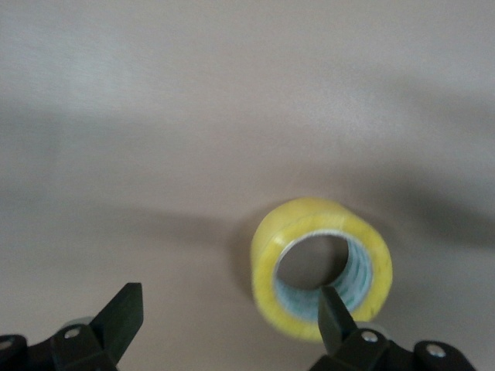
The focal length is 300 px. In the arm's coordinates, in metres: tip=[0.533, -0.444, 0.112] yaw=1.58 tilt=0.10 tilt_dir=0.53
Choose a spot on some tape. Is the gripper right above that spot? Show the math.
Tape: at (288, 307)
Where the gripper would land: (232, 236)
Error right in the image ≈ 0.043 m
Error up in the image ≈ -0.043 m
Image right, in the arm's axes = (cos(yaw), sin(yaw)) = (cos(1.58), sin(1.58)) = (-0.009, 1.000)
Image up, in the arm's axes = (-sin(yaw), cos(yaw)) = (-1.000, -0.009)
Move = error right × image right + error up × image up = 0.043 × (-0.009, 1.000) + (-0.043) × (-1.000, -0.009) = (0.043, 0.043) m
Target = tip + move = (0.533, -0.444) + (0.043, 0.043) = (0.576, -0.401) m
Distance to move = √(0.043² + 0.043²) = 0.061 m
Lined up (within 0.02 m)? 0.061 ≥ 0.02, so no
